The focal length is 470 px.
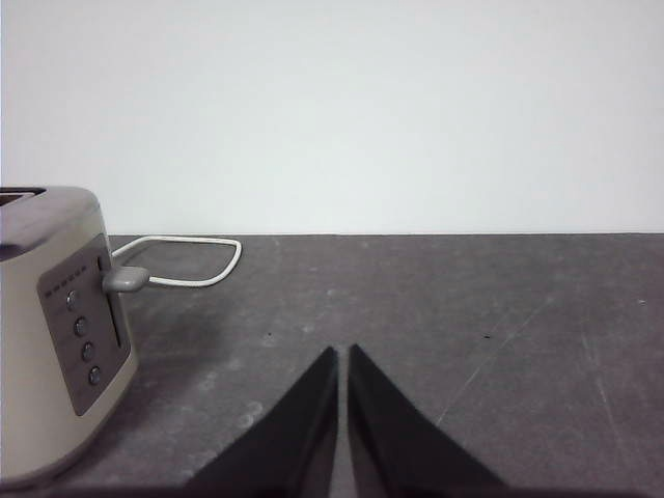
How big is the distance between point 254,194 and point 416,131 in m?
0.266

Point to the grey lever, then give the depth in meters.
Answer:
[125, 278], 0.351 meters

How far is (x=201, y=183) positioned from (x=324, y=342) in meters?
0.378

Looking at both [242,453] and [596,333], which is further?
[596,333]

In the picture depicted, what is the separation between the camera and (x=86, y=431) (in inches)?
13.22

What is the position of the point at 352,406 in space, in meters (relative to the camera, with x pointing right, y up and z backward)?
(0.003, -0.036, -0.107)

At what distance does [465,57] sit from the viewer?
641mm

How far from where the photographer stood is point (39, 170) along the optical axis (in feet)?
2.423

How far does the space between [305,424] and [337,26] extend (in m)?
0.643

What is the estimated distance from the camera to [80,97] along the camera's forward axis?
0.689 meters

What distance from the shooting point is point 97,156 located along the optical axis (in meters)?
0.724

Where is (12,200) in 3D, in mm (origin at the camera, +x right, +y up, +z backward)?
(-241, 35, -346)

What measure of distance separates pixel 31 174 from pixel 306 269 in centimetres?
47.5

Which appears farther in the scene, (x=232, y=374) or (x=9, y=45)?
(x=9, y=45)

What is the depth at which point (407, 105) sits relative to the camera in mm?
670

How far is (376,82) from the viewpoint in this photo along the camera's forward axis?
65.9cm

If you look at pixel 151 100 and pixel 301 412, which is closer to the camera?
pixel 301 412

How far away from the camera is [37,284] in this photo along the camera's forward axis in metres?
0.289
